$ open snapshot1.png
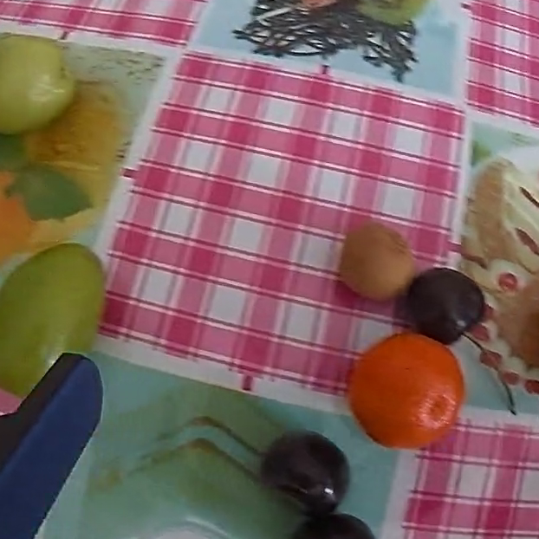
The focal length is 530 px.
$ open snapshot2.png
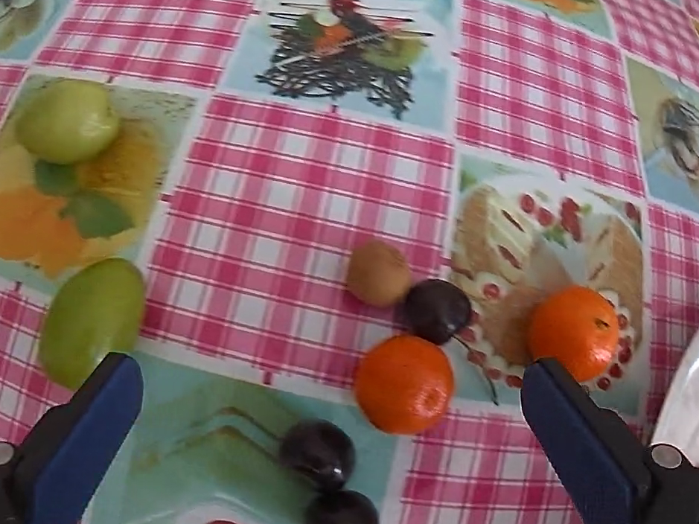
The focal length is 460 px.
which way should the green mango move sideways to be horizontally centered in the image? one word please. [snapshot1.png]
Right
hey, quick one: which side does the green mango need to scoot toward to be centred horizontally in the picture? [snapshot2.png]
Right
